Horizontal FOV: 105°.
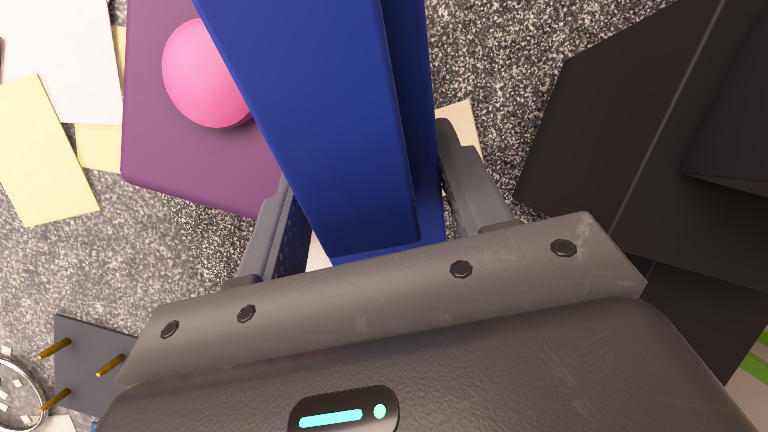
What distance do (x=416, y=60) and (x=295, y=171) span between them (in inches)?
1.94

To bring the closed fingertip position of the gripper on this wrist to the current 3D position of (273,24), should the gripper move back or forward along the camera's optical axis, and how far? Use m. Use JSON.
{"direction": "back", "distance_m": 0.093}

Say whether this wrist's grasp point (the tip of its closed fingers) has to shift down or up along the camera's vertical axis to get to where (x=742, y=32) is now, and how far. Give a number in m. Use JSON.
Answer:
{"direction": "up", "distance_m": 0.068}

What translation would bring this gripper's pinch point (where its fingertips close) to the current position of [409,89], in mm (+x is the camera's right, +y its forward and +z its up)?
(16, -56, 10)

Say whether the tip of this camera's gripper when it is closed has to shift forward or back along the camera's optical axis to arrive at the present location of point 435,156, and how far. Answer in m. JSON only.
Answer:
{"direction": "back", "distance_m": 0.038}

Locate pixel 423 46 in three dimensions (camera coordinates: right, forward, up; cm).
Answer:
(1.2, 8.7, 5.0)

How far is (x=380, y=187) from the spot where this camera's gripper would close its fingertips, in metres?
0.068

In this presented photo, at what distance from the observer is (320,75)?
65 mm

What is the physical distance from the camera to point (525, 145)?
13.88 inches

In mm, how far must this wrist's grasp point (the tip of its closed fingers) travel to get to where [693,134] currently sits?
190

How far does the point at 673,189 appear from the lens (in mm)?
182

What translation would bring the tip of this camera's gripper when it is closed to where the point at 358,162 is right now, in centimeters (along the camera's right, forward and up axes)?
(0.1, -7.0, -1.6)

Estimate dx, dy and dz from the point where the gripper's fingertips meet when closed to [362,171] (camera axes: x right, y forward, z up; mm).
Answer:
(1, -68, -18)

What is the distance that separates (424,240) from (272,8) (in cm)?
10.9

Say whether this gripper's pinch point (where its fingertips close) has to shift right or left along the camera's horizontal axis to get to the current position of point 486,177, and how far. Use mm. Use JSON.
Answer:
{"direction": "right", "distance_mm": 42}

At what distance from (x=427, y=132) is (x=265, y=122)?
56 millimetres

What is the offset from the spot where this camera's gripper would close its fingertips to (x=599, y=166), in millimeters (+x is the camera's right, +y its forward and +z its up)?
(166, 68, 6)

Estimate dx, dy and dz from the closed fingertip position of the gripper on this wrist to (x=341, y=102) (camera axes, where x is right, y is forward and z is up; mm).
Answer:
(-2, -82, -4)

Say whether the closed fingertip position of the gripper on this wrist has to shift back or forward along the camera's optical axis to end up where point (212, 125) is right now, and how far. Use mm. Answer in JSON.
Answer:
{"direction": "forward", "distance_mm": 122}

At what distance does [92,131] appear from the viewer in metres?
0.389
